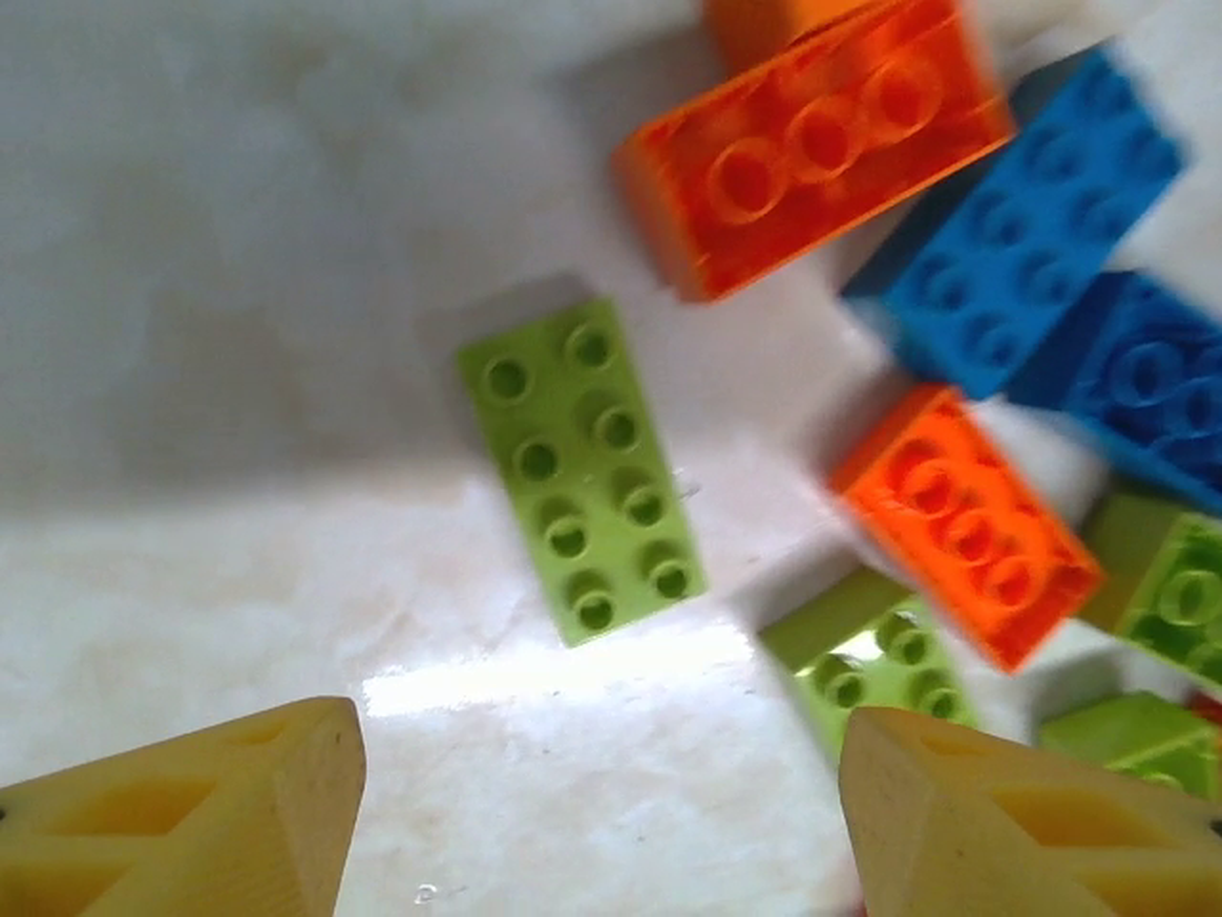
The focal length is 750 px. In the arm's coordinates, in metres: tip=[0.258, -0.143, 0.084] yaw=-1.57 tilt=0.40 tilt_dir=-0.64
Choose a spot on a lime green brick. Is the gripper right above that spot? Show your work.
Lime green brick: at (579, 478)
Where the gripper would land: (526, 586)
Offset right in the image ~ 0.009 m
Offset up in the image ~ 0.024 m
Image right, in the arm's axes = (cos(yaw), sin(yaw)) = (cos(-1.57), sin(-1.57)) = (0.001, -1.000)
Image up, in the arm's axes = (-sin(yaw), cos(yaw)) = (1.000, 0.001)
Move = offset right * image right + offset up * image up = 0.009 * (0.001, -1.000) + 0.024 * (1.000, 0.001) = (0.024, -0.009) m
Target = tip + move = (0.258, -0.143) + (0.024, -0.009) = (0.282, -0.152) m
Length of the move = sqrt(0.024**2 + (-0.009)**2) = 0.026 m
Lined up (within 0.02 m)? 0.026 >= 0.02, so no
